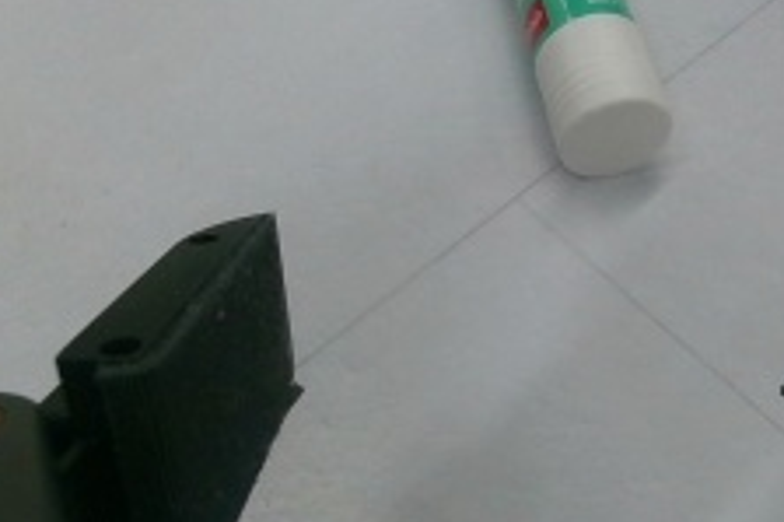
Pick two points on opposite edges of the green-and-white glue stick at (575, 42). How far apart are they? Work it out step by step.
Physical span ≈ 2.4 cm
Edge pixels: (534, 54), (639, 25)
Apparent span = √((639 - 534)² + (54 - 25)²) = 109 px
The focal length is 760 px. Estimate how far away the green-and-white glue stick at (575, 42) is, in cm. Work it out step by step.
Depth = focal length × physical span / apparent span = 760 × 2.4 / 109 = 16.7 cm
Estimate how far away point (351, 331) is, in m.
0.163
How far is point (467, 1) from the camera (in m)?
0.205
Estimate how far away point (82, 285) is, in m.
0.170
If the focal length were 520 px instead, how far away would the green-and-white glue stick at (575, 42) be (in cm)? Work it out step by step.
Depth = focal length × physical span / apparent span = 520 × 2.4 / 109 = 11.4 cm
